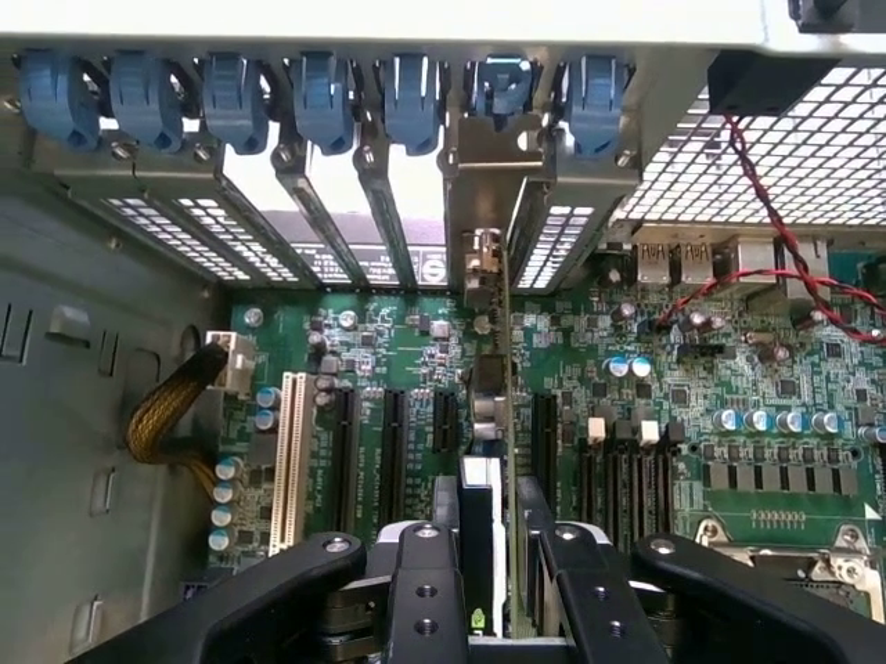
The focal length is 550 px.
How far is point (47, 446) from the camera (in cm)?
14.4
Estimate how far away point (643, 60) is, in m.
0.114
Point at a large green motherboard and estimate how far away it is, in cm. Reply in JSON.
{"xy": [742, 490], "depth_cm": 21.6}
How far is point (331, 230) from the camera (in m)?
0.170
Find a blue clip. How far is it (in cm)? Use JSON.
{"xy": [60, 107], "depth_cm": 12.0}
